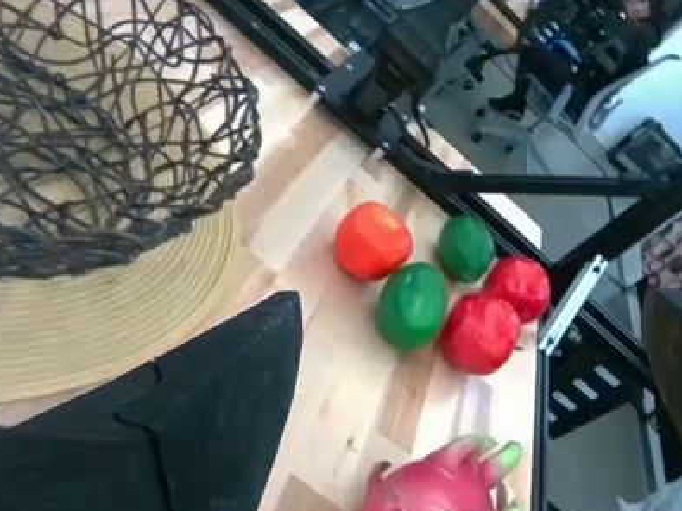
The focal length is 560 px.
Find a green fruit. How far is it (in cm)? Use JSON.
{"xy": [413, 292], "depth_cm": 52.0}
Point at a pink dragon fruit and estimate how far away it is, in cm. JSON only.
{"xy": [434, 491], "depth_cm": 35.7}
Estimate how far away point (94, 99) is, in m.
0.46
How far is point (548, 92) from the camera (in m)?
3.53
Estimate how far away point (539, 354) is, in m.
0.72
